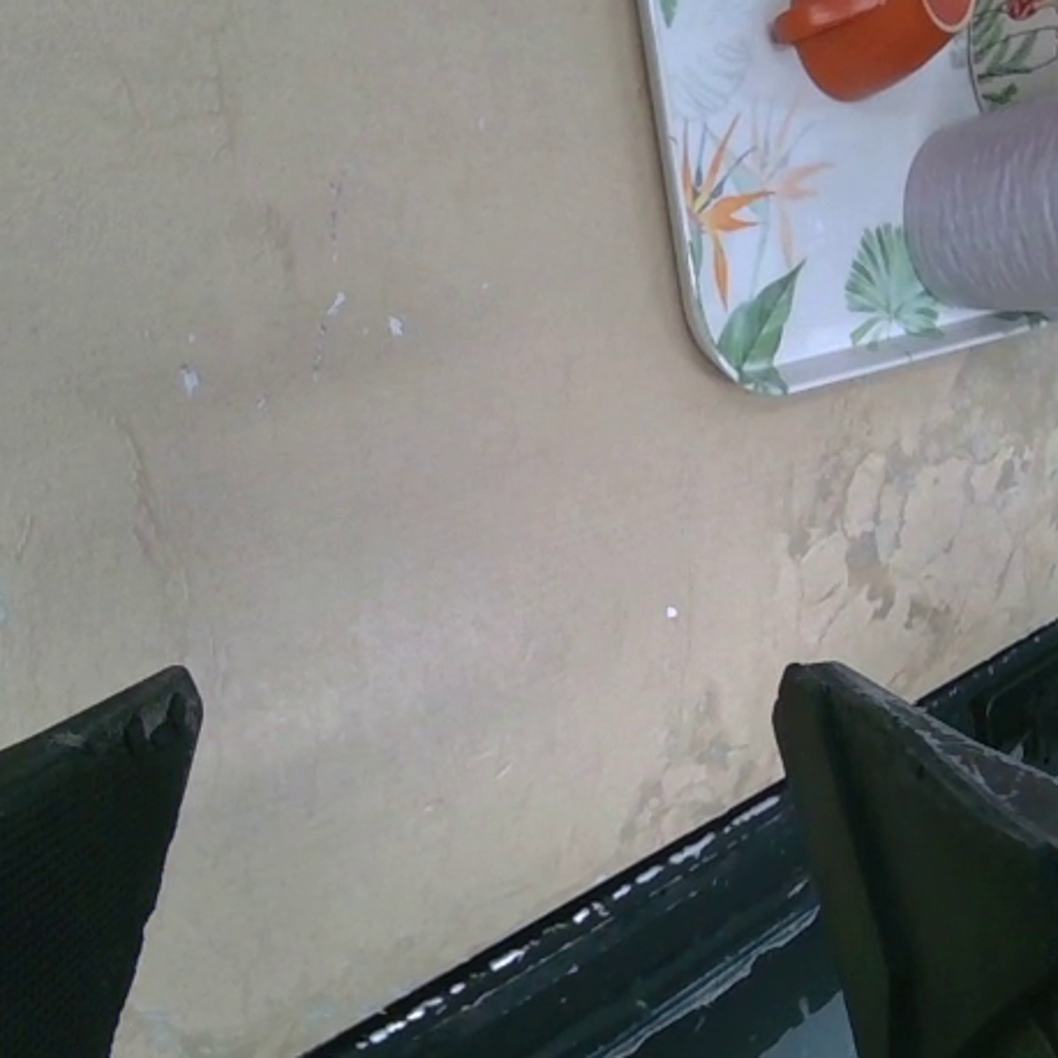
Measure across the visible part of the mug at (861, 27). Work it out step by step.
Actual size ≈ 7.5 cm
Opposite edges: (772, 27), (962, 27)
Apparent size = 962 - 772 = 190 px
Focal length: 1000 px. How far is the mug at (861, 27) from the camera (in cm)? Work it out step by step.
Distance from the camera = focal length * actual size / apparent size = 1000 * 7.5 / 190 = 39.5 cm
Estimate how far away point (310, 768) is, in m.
0.328
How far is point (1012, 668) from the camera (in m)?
0.552
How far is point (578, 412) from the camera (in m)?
0.381
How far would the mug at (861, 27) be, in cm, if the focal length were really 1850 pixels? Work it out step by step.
Distance from the camera = focal length * actual size / apparent size = 1850 * 7.5 / 190 = 73.0 cm
